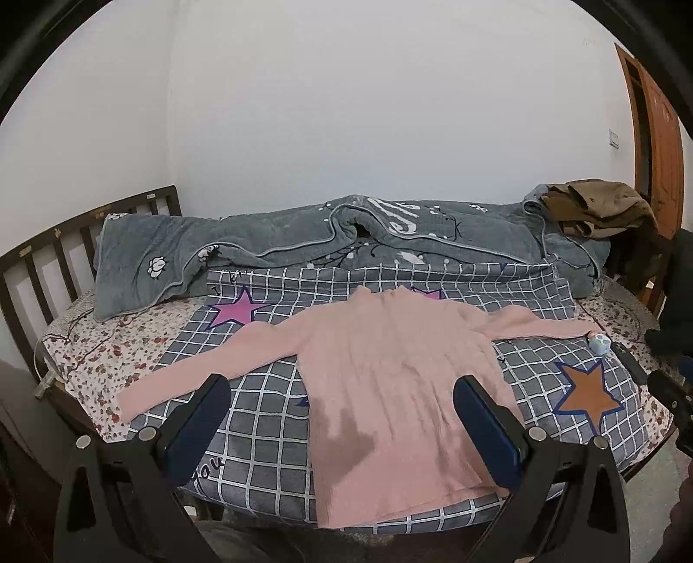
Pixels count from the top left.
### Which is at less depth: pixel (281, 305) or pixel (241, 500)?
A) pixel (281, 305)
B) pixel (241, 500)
B

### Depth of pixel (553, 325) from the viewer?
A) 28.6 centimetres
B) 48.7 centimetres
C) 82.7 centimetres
B

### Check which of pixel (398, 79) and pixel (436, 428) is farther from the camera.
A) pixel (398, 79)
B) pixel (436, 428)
A

